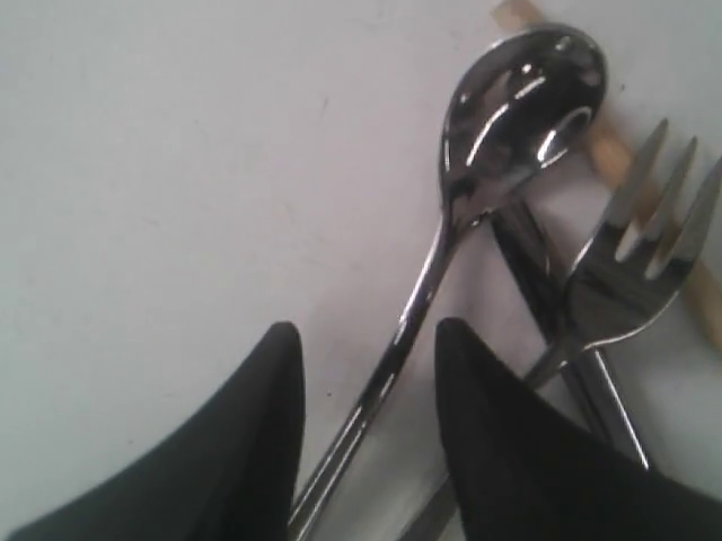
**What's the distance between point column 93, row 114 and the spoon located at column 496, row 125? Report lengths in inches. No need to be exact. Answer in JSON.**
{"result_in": 4}

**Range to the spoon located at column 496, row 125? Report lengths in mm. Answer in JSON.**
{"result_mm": 131}

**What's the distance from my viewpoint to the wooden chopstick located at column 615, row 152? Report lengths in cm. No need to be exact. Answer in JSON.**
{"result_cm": 14}

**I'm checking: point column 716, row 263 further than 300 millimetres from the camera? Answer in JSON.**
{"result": false}

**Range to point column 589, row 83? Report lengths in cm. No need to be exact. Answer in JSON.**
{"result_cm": 13}

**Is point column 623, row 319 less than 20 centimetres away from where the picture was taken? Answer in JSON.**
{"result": true}

